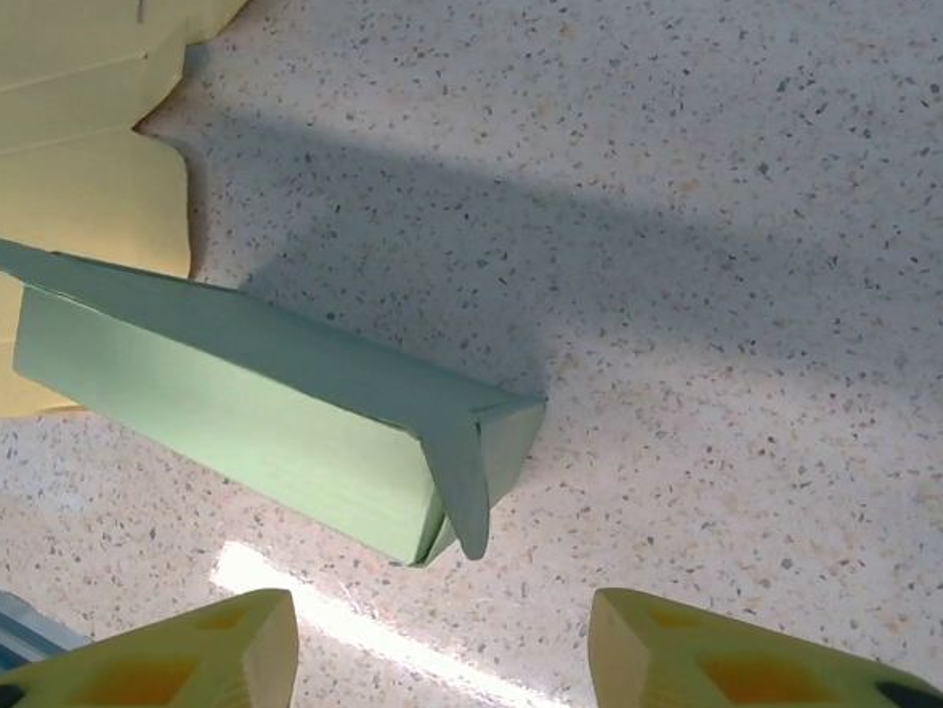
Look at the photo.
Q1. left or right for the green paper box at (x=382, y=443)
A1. left

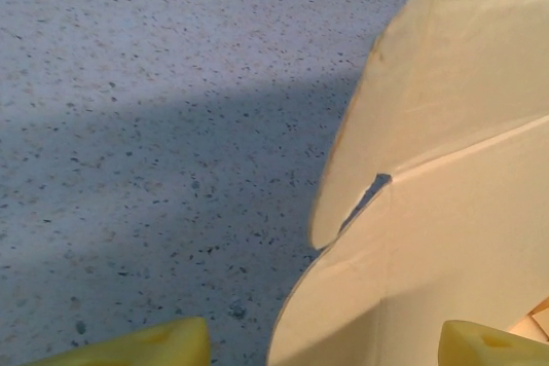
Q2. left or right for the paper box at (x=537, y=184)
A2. right

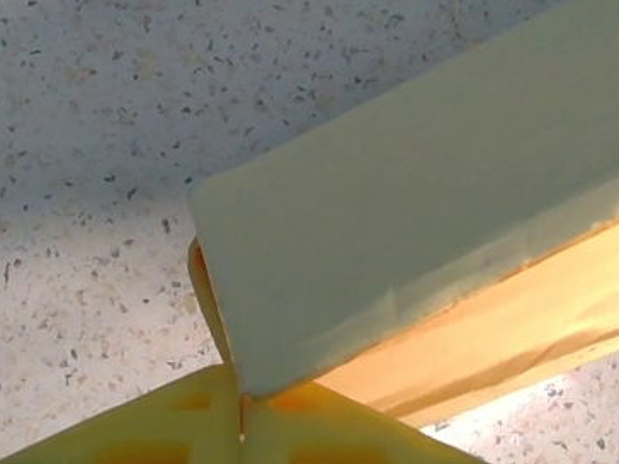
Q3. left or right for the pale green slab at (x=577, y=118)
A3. right

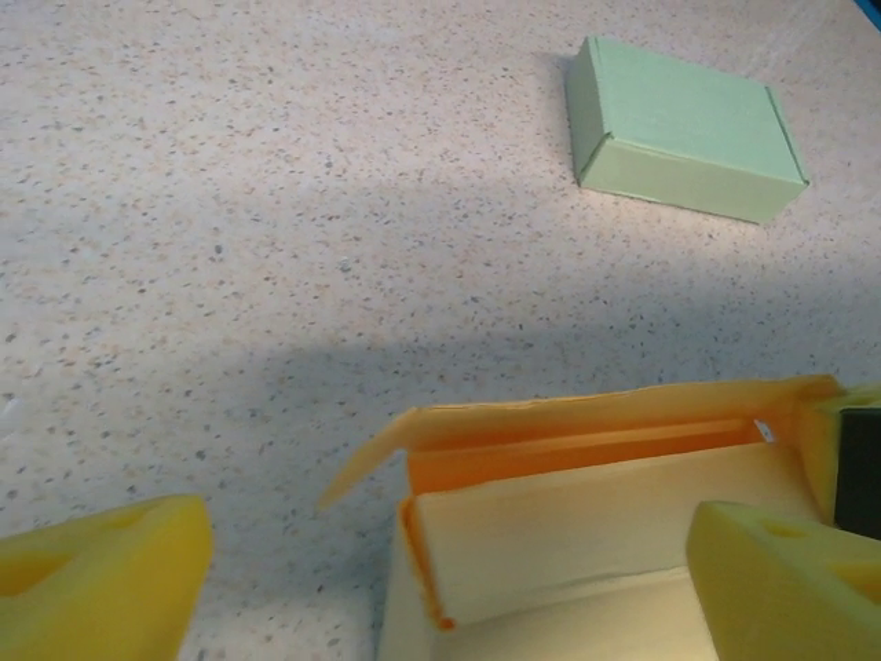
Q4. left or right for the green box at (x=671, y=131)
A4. right

